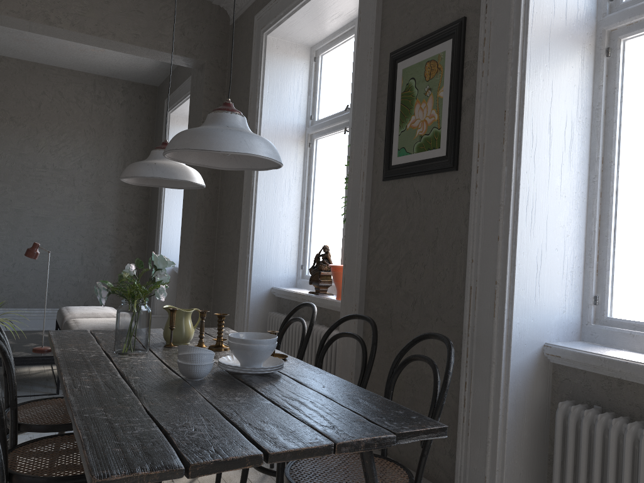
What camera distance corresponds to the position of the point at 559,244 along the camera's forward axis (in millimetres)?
2038

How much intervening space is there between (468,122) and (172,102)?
5235mm

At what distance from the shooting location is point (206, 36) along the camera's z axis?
15.8ft

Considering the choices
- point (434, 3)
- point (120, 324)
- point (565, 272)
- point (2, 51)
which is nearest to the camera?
point (565, 272)

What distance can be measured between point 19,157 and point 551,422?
688 cm

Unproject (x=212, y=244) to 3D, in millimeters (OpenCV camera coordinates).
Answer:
(-1164, 30, 4867)

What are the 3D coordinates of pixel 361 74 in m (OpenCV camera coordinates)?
(0.08, -0.86, 2.86)

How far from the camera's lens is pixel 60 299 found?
6983 mm

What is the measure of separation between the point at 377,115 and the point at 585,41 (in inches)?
39.4

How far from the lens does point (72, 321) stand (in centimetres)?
488

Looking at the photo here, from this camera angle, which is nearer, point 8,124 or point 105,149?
point 8,124

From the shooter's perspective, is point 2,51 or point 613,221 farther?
point 2,51

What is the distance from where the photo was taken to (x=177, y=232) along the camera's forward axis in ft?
22.5

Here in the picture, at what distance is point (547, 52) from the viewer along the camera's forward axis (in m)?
2.00

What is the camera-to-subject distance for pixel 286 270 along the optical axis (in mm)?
4228

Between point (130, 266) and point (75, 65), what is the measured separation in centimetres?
564

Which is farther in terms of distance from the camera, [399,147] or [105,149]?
[105,149]

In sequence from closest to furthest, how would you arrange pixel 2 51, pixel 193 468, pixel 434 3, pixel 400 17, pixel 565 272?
pixel 193 468 → pixel 565 272 → pixel 434 3 → pixel 400 17 → pixel 2 51

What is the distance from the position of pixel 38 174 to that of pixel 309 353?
5.14 metres

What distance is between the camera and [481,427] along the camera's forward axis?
77.9 inches

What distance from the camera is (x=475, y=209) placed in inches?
81.4

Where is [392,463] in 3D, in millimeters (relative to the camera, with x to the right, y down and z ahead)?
(167, 794, 1995)

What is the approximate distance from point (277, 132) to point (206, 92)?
106 cm
